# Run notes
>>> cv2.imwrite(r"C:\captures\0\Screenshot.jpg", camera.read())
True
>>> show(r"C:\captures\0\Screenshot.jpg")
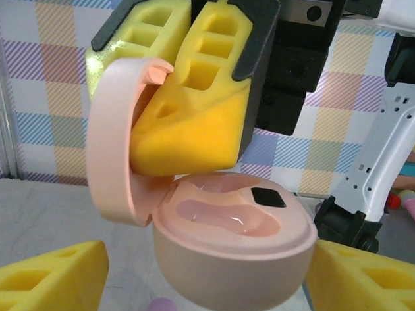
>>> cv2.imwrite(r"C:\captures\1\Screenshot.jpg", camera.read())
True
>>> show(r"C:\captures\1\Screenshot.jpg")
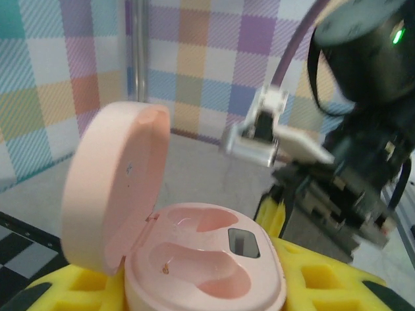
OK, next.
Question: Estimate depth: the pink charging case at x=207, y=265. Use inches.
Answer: 2.6 inches

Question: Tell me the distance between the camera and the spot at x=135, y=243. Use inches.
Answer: 2.7 inches

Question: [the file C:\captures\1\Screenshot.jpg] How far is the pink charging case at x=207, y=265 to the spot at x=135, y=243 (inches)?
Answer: 0.8 inches

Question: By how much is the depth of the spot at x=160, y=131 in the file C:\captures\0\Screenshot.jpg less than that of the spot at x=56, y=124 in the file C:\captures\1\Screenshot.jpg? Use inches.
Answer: 20.1 inches

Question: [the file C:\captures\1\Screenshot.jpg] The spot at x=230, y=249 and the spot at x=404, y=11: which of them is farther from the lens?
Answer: the spot at x=404, y=11

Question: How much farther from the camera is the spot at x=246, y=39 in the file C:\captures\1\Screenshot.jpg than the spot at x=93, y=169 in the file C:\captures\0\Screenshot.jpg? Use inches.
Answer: 25.0 inches

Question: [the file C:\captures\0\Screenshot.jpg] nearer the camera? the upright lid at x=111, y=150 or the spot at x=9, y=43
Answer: the upright lid at x=111, y=150

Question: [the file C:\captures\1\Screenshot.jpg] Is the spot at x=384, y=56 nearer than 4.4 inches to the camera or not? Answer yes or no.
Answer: no

